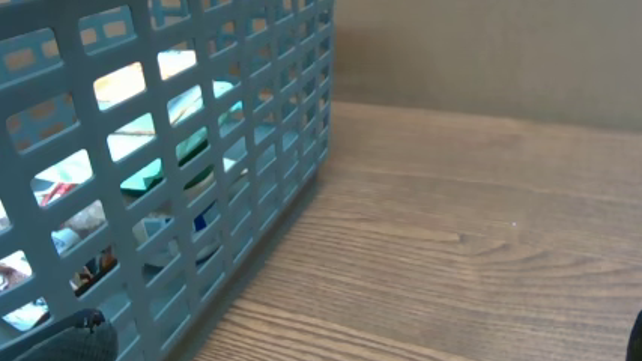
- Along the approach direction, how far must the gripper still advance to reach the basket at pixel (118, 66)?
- 12.7 cm.
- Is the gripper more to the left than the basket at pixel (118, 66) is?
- No.
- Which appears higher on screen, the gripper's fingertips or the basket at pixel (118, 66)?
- The basket at pixel (118, 66).
